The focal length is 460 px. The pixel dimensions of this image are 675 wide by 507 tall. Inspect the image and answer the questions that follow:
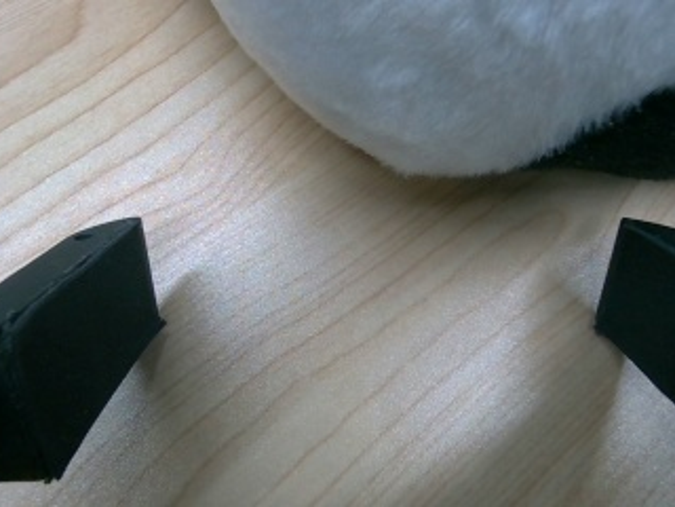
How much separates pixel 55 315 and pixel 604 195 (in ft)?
0.368

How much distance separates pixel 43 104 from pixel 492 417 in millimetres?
129

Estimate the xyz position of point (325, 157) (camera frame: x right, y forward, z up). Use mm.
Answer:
(-3, 111, 23)

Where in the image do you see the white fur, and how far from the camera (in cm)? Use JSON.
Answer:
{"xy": [490, 72], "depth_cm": 6.0}

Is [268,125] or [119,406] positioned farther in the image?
[268,125]

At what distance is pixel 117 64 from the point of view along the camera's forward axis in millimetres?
122

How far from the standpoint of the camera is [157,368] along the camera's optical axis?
3.66 inches

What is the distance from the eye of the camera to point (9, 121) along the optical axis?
4.54 inches

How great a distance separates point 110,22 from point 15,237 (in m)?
0.065

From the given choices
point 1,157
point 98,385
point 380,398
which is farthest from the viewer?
point 1,157

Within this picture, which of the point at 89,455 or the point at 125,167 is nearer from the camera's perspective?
the point at 89,455

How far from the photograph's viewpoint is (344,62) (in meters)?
0.069

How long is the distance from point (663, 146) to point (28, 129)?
0.441 feet

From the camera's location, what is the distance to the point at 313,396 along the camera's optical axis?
9.1cm

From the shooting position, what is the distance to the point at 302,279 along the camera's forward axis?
0.099 m

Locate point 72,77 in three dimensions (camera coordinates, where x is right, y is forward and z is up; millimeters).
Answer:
(-69, 120, 46)

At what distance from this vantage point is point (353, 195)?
107 mm

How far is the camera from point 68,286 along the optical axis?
0.210 ft
